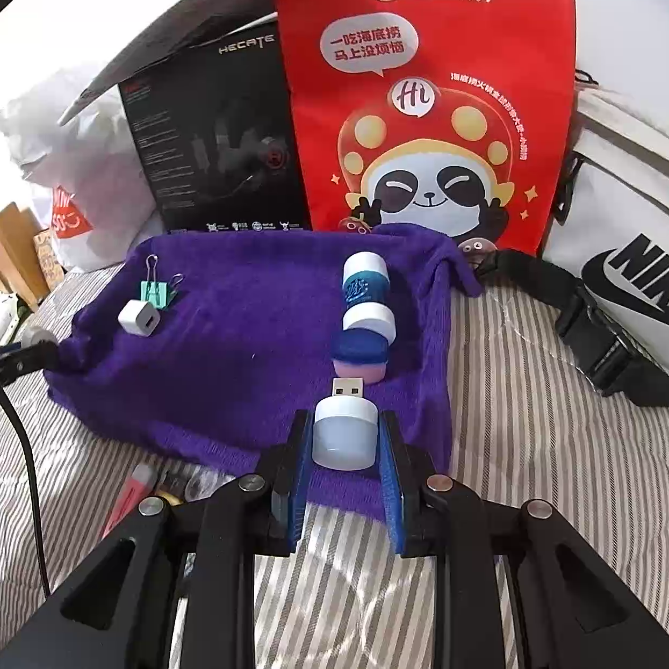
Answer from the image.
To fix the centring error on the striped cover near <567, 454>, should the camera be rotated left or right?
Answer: right
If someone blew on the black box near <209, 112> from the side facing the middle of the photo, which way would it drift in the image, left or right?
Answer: left
